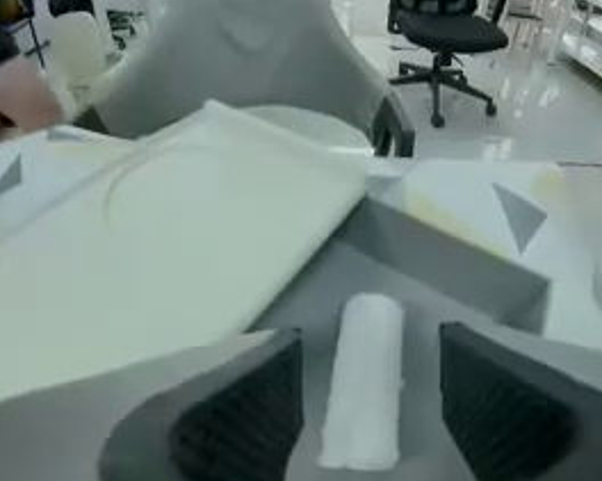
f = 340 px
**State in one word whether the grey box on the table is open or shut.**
Open

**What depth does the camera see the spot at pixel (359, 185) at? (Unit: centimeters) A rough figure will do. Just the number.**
20

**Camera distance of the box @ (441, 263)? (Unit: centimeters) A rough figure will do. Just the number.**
21

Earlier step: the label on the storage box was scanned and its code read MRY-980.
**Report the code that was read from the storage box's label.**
MRY-980

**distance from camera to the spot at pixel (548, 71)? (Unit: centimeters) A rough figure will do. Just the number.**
202

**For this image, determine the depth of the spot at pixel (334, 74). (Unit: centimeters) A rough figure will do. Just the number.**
56

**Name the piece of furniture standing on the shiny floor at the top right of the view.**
A black office chair

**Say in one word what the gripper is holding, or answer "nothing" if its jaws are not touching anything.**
Nothing

